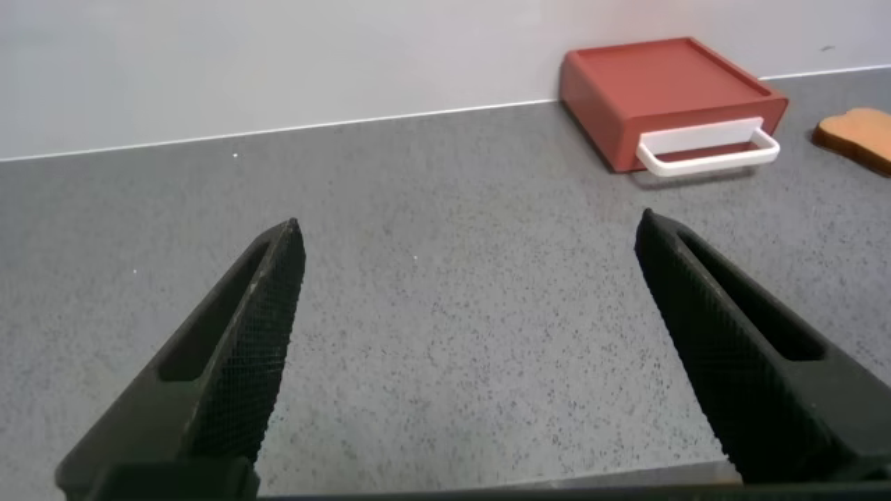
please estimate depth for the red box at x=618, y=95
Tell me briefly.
56.6 centimeters from the camera.
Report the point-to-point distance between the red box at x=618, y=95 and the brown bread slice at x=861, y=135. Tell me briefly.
About 29.3 centimeters.
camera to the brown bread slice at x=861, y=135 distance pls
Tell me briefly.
54.3 centimeters, roughly.
